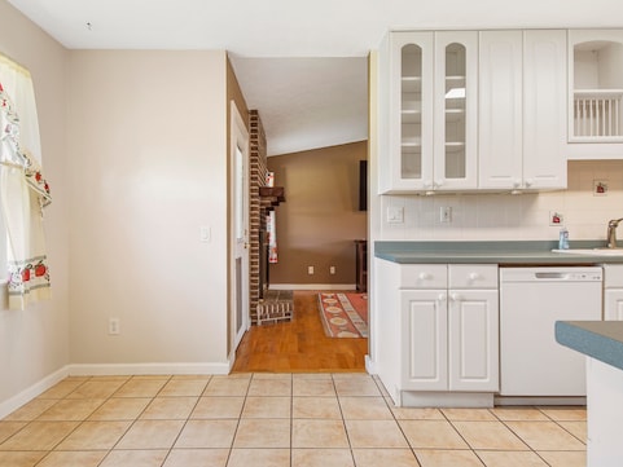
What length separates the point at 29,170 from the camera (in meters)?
2.19

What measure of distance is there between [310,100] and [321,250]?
3397 millimetres

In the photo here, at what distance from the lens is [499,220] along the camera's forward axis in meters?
2.82

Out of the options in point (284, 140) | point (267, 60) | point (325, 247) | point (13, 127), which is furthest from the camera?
point (325, 247)

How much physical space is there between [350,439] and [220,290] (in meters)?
1.30

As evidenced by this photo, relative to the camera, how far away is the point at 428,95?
2.54 metres

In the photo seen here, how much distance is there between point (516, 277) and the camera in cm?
231

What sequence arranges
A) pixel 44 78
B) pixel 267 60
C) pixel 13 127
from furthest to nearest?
pixel 267 60 → pixel 44 78 → pixel 13 127

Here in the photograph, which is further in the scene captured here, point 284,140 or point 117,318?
point 284,140

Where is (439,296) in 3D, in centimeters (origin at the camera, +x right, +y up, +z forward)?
(69, -34, 229)

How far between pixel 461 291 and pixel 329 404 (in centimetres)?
97

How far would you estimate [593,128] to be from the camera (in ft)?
8.92

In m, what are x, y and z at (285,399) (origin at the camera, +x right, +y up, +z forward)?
(-0.15, -0.97, 2.44)

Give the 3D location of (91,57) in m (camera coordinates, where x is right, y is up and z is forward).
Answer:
(-1.50, 1.20, 2.76)

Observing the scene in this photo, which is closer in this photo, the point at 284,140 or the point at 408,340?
the point at 408,340

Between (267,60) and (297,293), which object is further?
(297,293)

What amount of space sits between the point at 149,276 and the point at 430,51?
2305mm

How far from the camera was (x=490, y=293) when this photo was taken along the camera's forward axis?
2304 millimetres

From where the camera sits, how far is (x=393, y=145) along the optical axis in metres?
2.56

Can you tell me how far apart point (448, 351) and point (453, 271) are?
1.44 ft

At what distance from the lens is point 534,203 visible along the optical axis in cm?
283

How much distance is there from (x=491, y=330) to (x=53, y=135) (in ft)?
9.50

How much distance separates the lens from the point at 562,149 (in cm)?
257
